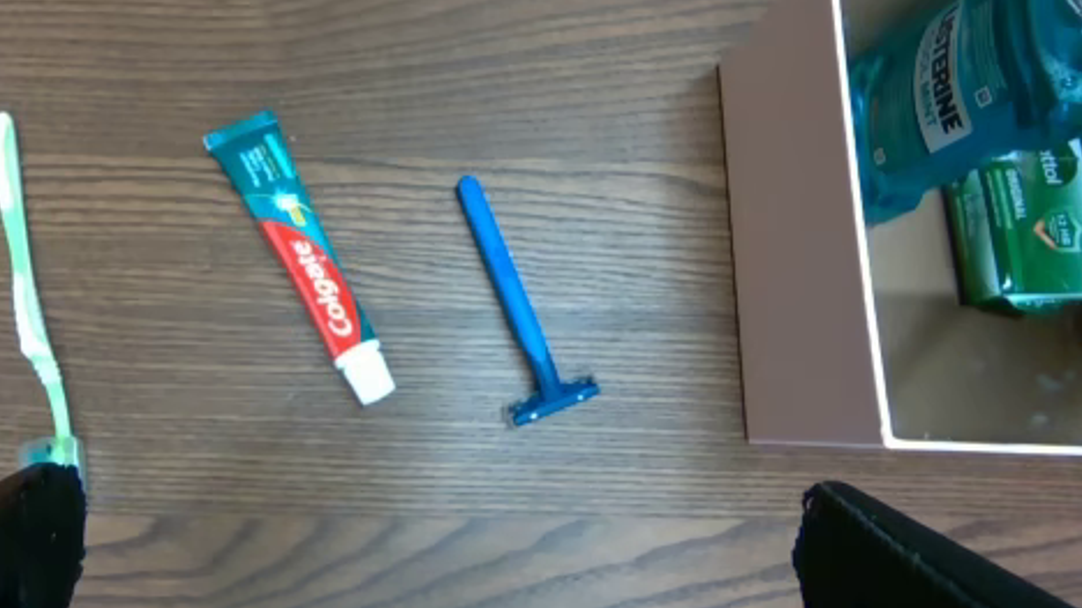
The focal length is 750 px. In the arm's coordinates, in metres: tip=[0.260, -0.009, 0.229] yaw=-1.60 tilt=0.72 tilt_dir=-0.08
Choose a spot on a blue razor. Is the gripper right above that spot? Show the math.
Blue razor: pixel (560, 394)
Spot straight below the gripper: (407, 461)
Error right in the image ~ 0.066 m
Error up in the image ~ 0.029 m
Image right, in the arm's axes = (cos(yaw), sin(yaw)) = (cos(-1.60), sin(-1.60)) = (-0.029, -1.000)
Image up, in the arm's axes = (-sin(yaw), cos(yaw)) = (1.000, -0.029)
Move = error right * image right + error up * image up = 0.066 * (-0.029, -1.000) + 0.029 * (1.000, -0.029) = (0.027, -0.067) m
Target = tip + move = (0.260, -0.009) + (0.027, -0.067) = (0.287, -0.076) m
Length of the move = sqrt(0.027**2 + (-0.067)**2) = 0.072 m
Lined up (within 0.02 m)? 0.072 >= 0.02, so no
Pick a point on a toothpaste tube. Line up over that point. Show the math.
Toothpaste tube: pixel (246, 146)
Spot straight below the gripper: (407, 461)
Error right in the image ~ -0.076 m
Error up in the image ~ 0.139 m
Image right, in the arm's axes = (cos(yaw), sin(yaw)) = (cos(-1.60), sin(-1.60)) = (-0.029, -1.000)
Image up, in the arm's axes = (-sin(yaw), cos(yaw)) = (1.000, -0.029)
Move = error right * image right + error up * image up = -0.076 * (-0.029, -1.000) + 0.139 * (1.000, -0.029) = (0.141, 0.072) m
Target = tip + move = (0.260, -0.009) + (0.141, 0.072) = (0.401, 0.063) m
Length of the move = sqrt(0.141**2 + 0.072**2) = 0.158 m
Already lined up (within 0.02 m)? 0.158 >= 0.02, so no
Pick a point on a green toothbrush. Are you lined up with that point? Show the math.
Green toothbrush: pixel (35, 352)
Spot straight below the gripper: (407, 461)
Error right in the image ~ -0.160 m
Error up in the image ~ 0.043 m
Image right, in the arm's axes = (cos(yaw), sin(yaw)) = (cos(-1.60), sin(-1.60)) = (-0.029, -1.000)
Image up, in the arm's axes = (-sin(yaw), cos(yaw)) = (1.000, -0.029)
Move = error right * image right + error up * image up = -0.160 * (-0.029, -1.000) + 0.043 * (1.000, -0.029) = (0.048, 0.159) m
Target = tip + move = (0.260, -0.009) + (0.048, 0.159) = (0.308, 0.150) m
Length of the move = sqrt(0.048**2 + 0.159**2) = 0.166 m
Lined up (within 0.02 m)? 0.166 >= 0.02, so no
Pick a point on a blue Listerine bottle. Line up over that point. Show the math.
Blue Listerine bottle: pixel (997, 79)
Spot straight below the gripper: (407, 461)
Error right in the image ~ 0.195 m
Error up in the image ~ 0.127 m
Image right, in the arm's axes = (cos(yaw), sin(yaw)) = (cos(-1.60), sin(-1.60)) = (-0.029, -1.000)
Image up, in the arm's axes = (-sin(yaw), cos(yaw)) = (1.000, -0.029)
Move = error right * image right + error up * image up = 0.195 * (-0.029, -1.000) + 0.127 * (1.000, -0.029) = (0.121, -0.199) m
Target = tip + move = (0.260, -0.009) + (0.121, -0.199) = (0.381, -0.208) m
Length of the move = sqrt(0.121**2 + (-0.199)**2) = 0.233 m
Already lined up (within 0.02 m)? 0.233 >= 0.02, so no
